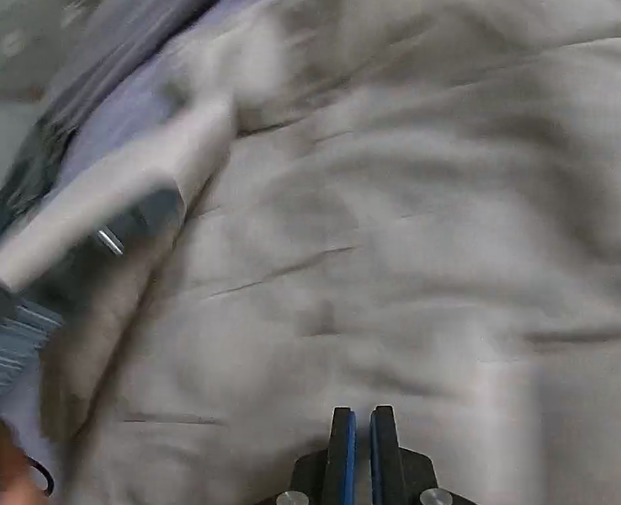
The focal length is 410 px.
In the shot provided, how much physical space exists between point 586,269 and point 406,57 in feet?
0.43

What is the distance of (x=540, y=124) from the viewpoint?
13.4 cm

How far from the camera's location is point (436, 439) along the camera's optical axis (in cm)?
10.9

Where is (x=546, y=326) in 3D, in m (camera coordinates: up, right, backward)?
(-0.021, 0.073, -0.110)

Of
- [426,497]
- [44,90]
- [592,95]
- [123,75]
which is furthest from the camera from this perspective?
[44,90]

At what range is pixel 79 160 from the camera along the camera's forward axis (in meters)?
0.51

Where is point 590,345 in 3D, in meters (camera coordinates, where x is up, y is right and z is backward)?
(-0.026, 0.084, -0.099)

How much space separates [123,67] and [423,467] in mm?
641

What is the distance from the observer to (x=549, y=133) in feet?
0.43

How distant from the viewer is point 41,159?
59.5 centimetres

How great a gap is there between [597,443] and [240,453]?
12.7 centimetres

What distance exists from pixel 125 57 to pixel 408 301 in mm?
590

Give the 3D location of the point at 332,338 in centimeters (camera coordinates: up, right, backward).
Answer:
(-3.2, 0.8, -14.8)

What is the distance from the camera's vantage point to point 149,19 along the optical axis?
56.8 cm

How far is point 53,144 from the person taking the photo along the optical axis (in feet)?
1.99

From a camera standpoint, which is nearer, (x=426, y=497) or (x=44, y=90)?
(x=426, y=497)

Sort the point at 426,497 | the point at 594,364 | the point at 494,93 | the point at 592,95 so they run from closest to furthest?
the point at 426,497 → the point at 594,364 → the point at 592,95 → the point at 494,93

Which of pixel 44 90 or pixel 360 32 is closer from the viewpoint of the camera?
pixel 360 32

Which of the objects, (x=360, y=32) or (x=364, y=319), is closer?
(x=364, y=319)

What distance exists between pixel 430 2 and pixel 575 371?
173 mm

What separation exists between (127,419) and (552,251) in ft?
0.68

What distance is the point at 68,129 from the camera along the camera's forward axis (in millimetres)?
621

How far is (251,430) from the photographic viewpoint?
14.6 cm
